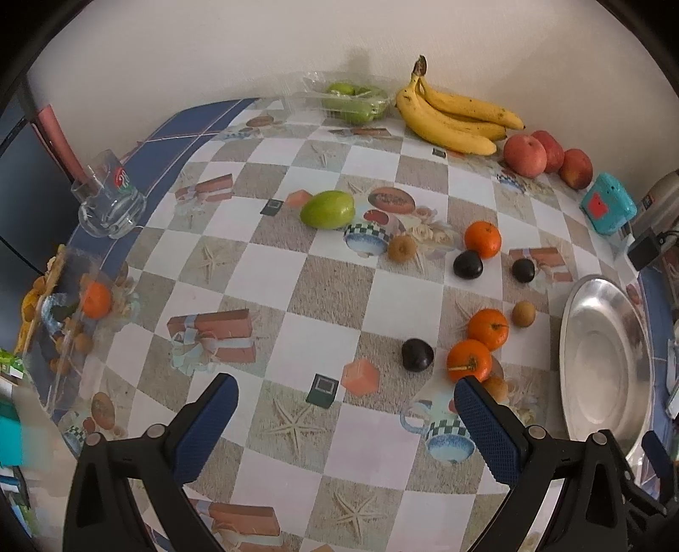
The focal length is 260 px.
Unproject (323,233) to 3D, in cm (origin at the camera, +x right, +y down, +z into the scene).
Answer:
(-2.1, -6.7, 26.0)

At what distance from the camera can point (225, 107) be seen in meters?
0.417

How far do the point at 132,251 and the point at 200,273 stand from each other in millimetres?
140

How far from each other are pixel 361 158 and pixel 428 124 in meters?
0.124

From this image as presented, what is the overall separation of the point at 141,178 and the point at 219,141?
16.8 centimetres

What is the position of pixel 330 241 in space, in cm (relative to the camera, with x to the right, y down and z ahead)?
(-1.3, -5.7, 25.6)

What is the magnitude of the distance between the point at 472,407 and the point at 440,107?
0.429m

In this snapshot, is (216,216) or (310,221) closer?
(310,221)

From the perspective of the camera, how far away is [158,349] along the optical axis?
0.210 m

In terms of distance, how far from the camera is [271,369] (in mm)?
205

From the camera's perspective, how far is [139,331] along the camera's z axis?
217mm

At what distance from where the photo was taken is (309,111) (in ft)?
1.237

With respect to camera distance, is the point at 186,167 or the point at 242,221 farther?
the point at 186,167

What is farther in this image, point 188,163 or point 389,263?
point 188,163

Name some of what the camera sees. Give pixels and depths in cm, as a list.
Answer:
- checked tabletop [348,442]: 18.1 cm

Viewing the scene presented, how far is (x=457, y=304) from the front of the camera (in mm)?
227

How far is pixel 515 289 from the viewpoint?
0.762ft

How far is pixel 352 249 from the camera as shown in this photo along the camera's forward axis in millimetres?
252
